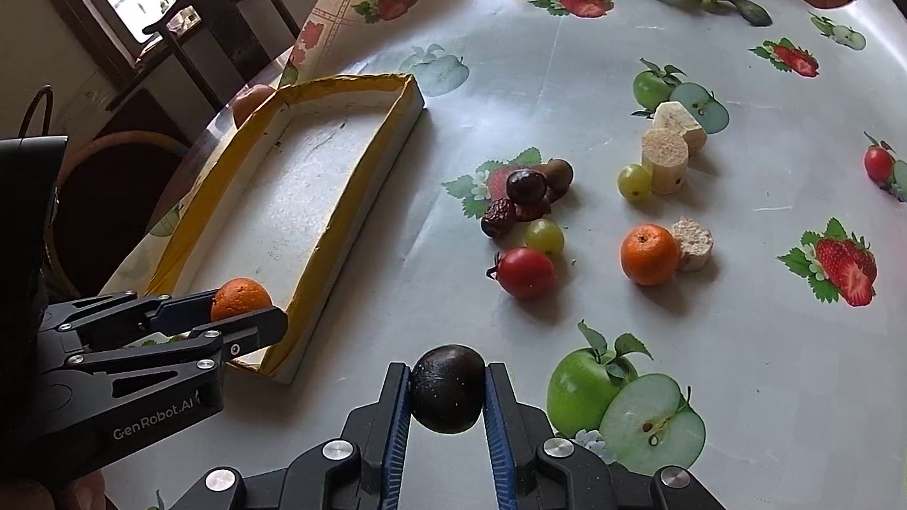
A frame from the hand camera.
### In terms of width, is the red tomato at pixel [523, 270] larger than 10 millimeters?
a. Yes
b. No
a

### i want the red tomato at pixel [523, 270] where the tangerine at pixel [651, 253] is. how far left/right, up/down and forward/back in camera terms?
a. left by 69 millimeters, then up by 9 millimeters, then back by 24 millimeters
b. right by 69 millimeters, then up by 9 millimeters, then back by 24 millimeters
b

